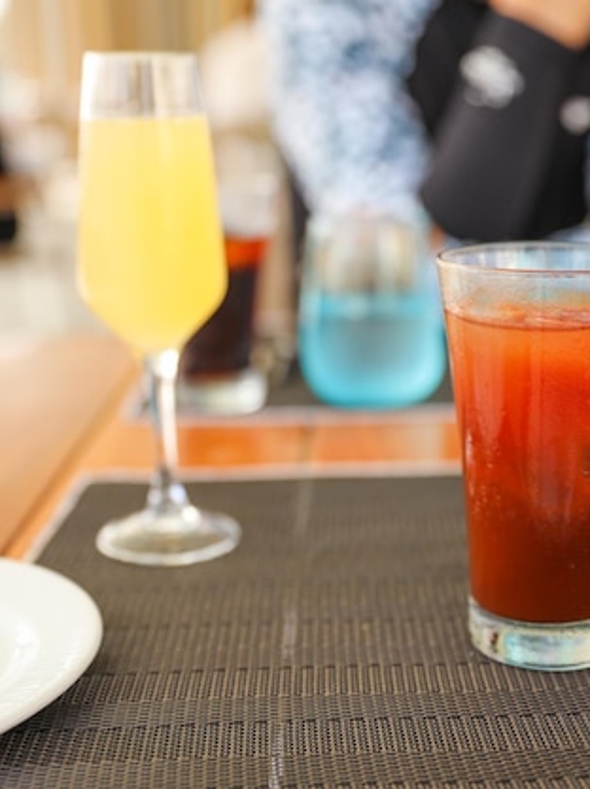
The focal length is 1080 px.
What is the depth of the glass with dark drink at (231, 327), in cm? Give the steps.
Edge pixels: (235, 178), (220, 413)
True span ≈ 22.9 cm
Apparent span = √((235 − 220)² + (413 − 178)²) = 235 px
Depth = focal length × true span ÷ apparent span = 1080 × 22.9 ÷ 235 = 105.2 cm
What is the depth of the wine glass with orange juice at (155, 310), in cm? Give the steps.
Edge pixels: (142, 51), (168, 566)
True span ≈ 34.7 cm
Apparent span = √((168 − 142)² + (566 − 51)²) = 516 px
Depth = focal length × true span ÷ apparent span = 1080 × 34.7 ÷ 516 = 72.6 cm
